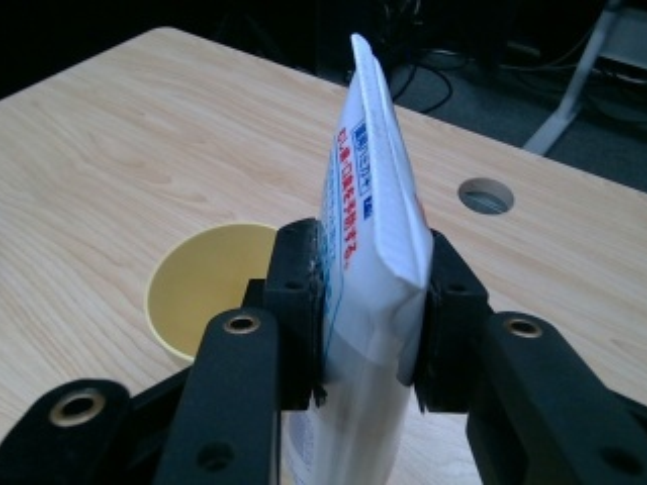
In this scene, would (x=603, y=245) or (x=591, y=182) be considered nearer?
(x=603, y=245)

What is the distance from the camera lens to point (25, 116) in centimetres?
50.7

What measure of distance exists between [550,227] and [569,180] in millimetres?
69

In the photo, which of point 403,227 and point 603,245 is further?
point 603,245

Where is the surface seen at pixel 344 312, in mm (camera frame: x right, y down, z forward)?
(4, 12, 75)

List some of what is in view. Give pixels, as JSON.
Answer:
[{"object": "tube", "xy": [375, 203]}]

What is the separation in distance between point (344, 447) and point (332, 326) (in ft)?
0.093

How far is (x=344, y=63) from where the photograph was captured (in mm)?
1687

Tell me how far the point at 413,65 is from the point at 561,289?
5.410ft

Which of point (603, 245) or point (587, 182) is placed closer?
point (603, 245)

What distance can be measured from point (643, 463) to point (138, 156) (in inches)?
18.69

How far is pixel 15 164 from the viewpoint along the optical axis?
0.448 metres

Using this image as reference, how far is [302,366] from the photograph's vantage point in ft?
0.265

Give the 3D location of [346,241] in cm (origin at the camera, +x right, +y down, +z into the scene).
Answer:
(0.4, 0.0, 7.9)

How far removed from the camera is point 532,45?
5.827 ft

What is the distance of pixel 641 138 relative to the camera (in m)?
1.473

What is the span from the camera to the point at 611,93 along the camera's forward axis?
5.409 feet

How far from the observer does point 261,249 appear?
25.3 cm
